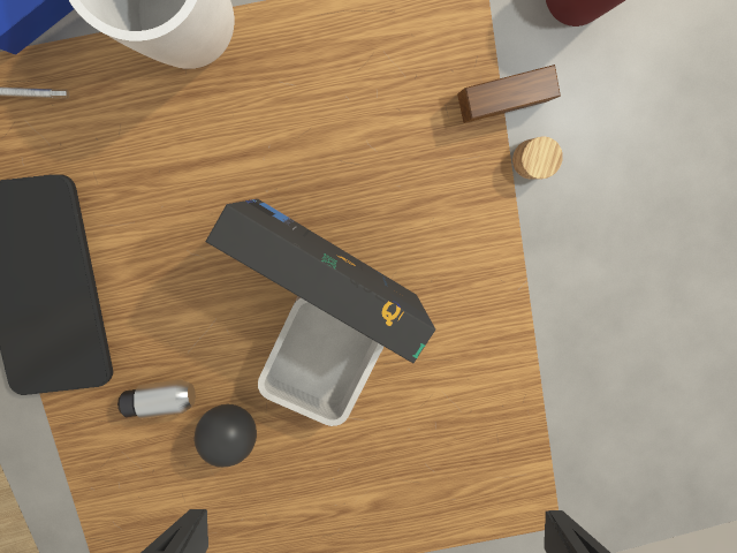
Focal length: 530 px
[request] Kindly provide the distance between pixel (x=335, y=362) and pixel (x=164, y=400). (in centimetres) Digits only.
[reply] 12.1
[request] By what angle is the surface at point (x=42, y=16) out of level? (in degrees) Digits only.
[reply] 90
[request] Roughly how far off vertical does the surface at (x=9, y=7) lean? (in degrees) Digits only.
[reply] 90
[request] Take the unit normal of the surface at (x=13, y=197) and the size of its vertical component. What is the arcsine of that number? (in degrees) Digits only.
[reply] 90
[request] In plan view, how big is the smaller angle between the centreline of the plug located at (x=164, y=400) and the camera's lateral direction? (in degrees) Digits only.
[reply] 8
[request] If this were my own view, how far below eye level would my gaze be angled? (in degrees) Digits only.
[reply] 80
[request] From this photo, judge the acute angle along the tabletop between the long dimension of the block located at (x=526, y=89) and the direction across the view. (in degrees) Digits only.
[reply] 14
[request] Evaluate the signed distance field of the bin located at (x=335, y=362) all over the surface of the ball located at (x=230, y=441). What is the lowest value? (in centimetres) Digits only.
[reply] 2.2
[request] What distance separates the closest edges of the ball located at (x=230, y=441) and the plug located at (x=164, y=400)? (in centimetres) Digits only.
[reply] 1.0
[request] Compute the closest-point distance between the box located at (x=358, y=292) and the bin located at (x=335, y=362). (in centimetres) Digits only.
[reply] 0.5
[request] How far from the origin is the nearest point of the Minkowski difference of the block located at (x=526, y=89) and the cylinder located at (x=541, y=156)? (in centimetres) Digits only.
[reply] 2.1
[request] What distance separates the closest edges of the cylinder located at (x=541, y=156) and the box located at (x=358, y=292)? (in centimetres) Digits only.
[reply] 11.0
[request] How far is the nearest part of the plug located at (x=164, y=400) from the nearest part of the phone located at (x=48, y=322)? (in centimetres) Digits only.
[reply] 1.4
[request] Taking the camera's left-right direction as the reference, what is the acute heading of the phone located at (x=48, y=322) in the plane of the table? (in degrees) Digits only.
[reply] 84
